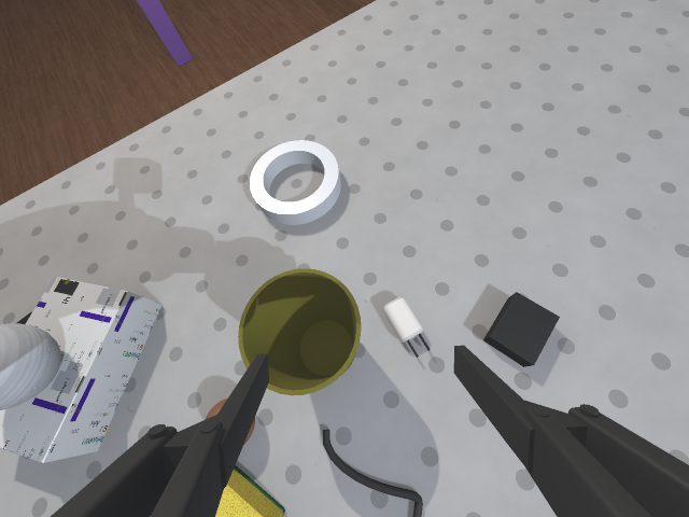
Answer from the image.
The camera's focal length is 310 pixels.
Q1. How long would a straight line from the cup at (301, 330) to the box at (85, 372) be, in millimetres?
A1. 193

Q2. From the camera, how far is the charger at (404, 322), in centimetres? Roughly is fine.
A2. 29

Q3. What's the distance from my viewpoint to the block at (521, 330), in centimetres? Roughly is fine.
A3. 27

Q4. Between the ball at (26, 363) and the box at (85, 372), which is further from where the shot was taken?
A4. box

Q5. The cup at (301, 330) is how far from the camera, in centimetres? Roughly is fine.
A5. 30

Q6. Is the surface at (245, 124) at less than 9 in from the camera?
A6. no

